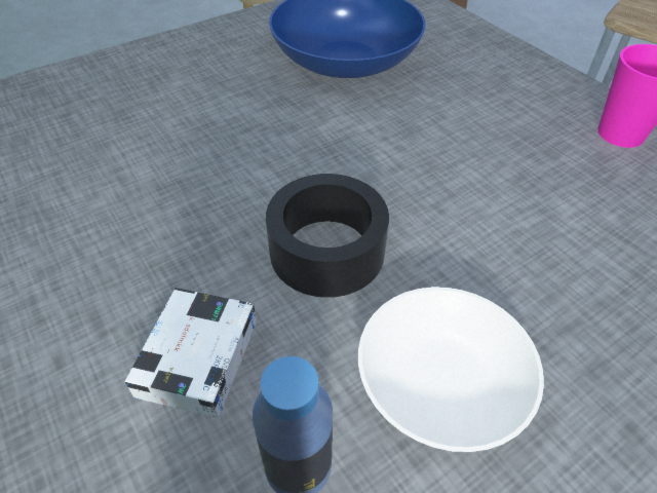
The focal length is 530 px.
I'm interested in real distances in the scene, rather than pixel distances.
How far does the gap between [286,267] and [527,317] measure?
8.06 inches

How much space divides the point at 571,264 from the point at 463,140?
0.194 metres

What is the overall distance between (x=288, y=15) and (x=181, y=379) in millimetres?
536

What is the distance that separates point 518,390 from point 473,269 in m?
0.125

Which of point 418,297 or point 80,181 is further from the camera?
point 80,181

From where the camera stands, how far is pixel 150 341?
0.398 meters

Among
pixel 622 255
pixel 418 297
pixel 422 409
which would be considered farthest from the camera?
pixel 622 255

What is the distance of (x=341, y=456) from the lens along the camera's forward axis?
1.210 feet

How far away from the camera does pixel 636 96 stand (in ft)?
1.792

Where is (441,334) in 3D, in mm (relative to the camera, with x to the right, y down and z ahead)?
(91, 71, 429)

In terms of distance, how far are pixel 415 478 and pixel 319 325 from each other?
5.43 inches

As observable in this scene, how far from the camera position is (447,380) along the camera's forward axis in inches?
15.86

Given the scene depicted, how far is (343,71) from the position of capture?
0.633 metres

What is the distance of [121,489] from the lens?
35.4 cm

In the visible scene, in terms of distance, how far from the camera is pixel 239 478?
359 mm

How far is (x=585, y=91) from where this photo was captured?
0.670m

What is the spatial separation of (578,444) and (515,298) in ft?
0.416

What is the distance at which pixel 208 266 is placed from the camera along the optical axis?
18.91 inches

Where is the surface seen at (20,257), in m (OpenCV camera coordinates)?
(-0.281, 0.010, 0.486)

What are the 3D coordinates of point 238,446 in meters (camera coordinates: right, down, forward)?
(-0.063, 0.140, 0.373)

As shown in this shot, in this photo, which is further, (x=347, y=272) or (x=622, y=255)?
(x=622, y=255)

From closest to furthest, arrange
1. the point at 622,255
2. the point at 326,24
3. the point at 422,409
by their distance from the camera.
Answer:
the point at 422,409
the point at 622,255
the point at 326,24
